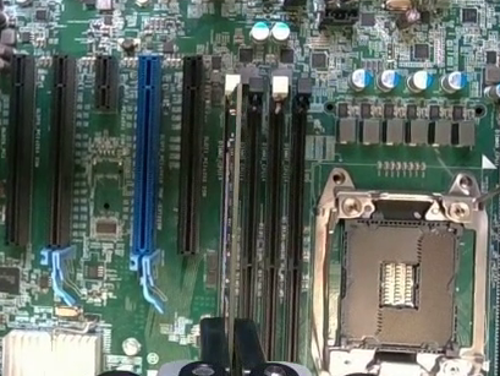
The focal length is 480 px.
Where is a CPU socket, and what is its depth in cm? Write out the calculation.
Pixel: (399, 281)
Opposite edges: (313, 287), (486, 293)
Size in the image = √((486 - 313)² + (293 - 287)²) = 173 px
Real size ≈ 7.7 cm
Distance from the camera = focal length · real size / size in the image = 480 · 7.7 / 173 = 21.4 cm
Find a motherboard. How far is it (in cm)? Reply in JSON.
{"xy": [106, 221], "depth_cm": 22.9}
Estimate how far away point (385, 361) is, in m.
0.21
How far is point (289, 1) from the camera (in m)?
0.22
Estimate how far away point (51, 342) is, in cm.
22.2
